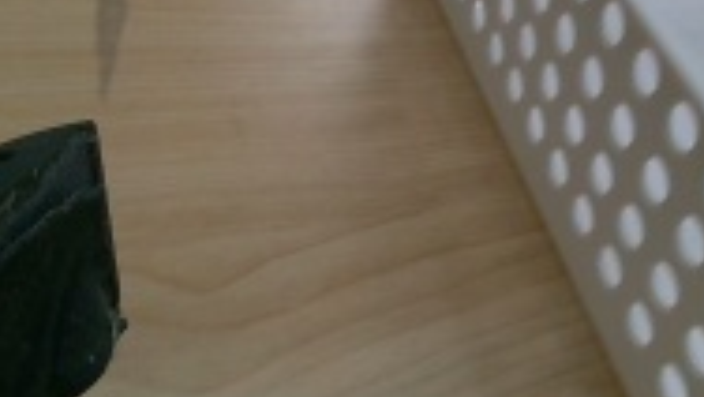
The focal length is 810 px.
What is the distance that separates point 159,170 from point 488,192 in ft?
0.282

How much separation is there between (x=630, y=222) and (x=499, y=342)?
43 mm

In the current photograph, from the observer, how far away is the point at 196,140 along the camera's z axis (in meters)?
0.218

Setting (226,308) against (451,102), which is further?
(451,102)

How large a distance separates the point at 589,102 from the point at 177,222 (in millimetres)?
101

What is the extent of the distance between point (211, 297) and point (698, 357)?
104 mm

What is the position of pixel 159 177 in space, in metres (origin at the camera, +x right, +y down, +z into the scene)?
(-0.048, -0.006, 0.209)

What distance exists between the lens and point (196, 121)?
22.2cm

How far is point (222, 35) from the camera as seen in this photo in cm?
24.6

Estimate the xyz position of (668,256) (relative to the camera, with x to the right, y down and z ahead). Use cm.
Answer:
(6.3, 1.1, 15.6)

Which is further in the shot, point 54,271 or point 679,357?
point 679,357

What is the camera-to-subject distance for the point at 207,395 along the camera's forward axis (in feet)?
0.572

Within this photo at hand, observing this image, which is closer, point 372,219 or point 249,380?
point 249,380

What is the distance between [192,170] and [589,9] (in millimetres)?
106

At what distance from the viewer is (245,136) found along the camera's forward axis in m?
0.221

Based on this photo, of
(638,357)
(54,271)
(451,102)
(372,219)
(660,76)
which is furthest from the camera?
(451,102)

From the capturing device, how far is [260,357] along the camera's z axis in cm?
18.1

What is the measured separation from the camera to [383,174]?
0.218 m

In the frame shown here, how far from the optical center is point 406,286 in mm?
196

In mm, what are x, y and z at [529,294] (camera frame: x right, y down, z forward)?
(44, 23, 198)

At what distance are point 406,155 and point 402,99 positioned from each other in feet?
0.074

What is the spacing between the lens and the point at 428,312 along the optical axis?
0.630 feet

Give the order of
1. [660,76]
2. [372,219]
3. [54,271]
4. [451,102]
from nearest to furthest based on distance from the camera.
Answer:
1. [54,271]
2. [660,76]
3. [372,219]
4. [451,102]
